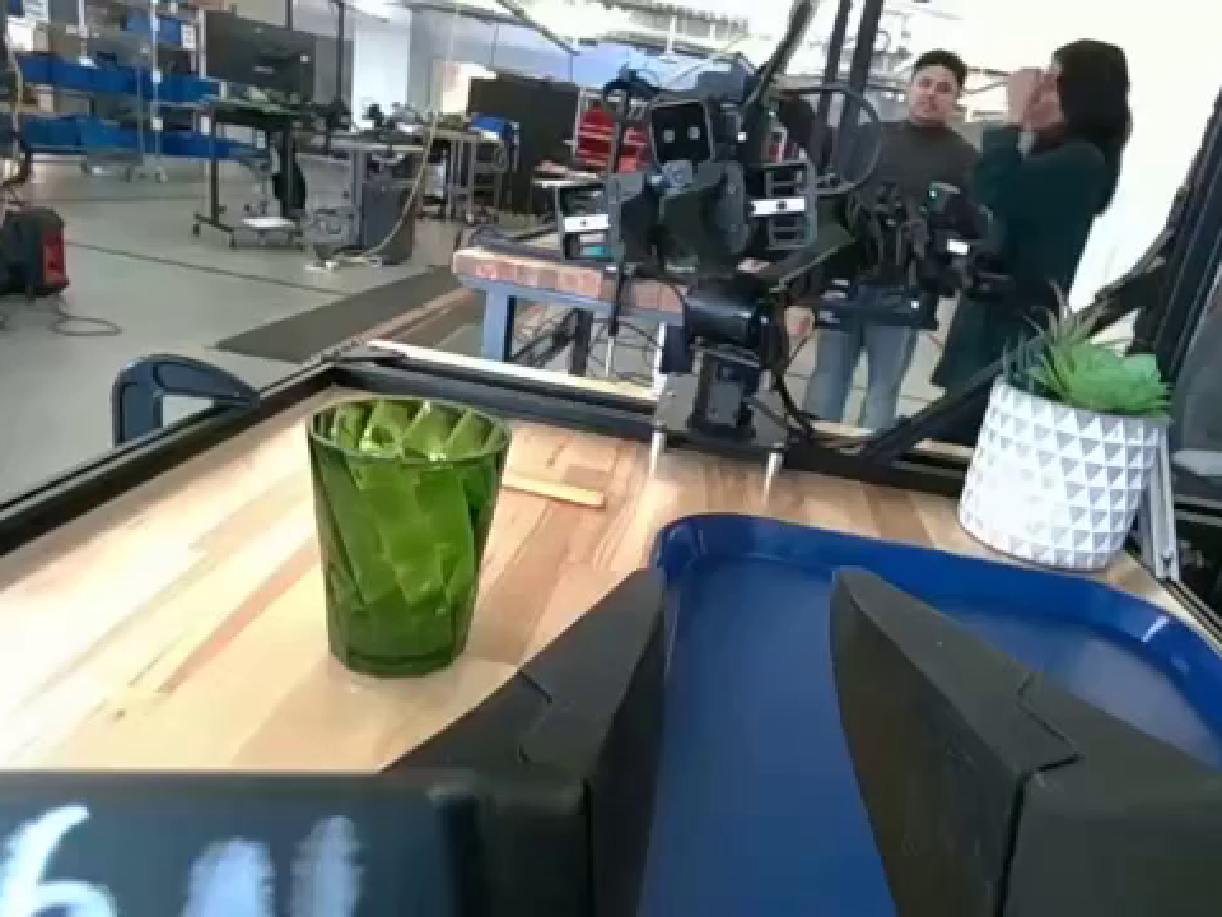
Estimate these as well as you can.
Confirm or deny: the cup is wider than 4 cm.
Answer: yes
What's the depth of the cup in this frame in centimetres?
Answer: about 37.1 cm
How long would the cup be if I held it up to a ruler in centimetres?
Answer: about 13.3 cm
